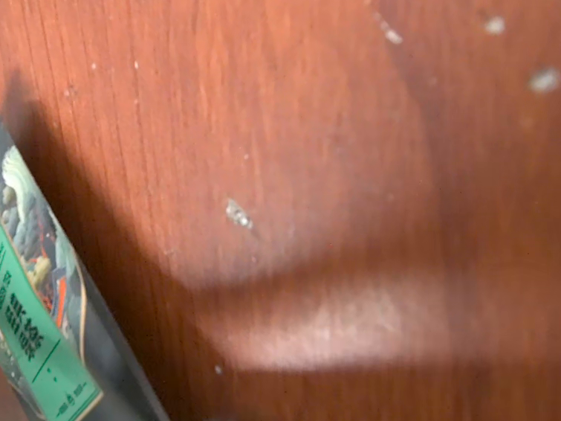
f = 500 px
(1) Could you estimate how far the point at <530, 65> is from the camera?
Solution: 2.7 inches
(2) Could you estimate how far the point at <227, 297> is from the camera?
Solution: 3.8 inches
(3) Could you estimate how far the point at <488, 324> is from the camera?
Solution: 3.0 inches
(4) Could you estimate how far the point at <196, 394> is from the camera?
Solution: 4.1 inches
